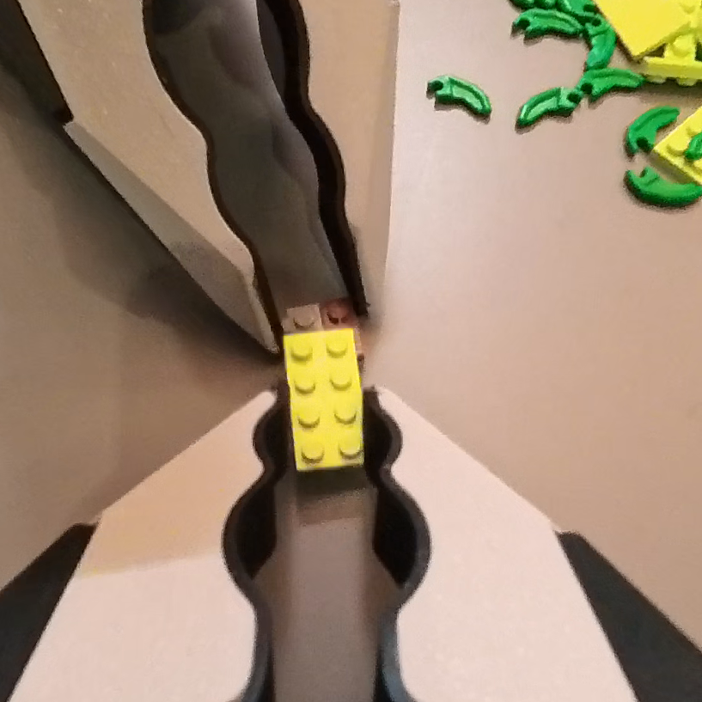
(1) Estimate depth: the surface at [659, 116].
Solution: approx. 19.9 centimeters
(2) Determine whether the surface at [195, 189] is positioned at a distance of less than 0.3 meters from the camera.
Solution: yes
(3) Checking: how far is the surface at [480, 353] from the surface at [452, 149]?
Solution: approx. 6.1 centimeters
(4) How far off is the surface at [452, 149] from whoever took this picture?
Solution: approx. 19.9 centimeters
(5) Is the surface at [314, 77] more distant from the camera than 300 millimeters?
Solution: no
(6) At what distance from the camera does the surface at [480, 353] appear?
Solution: approx. 17.1 centimeters
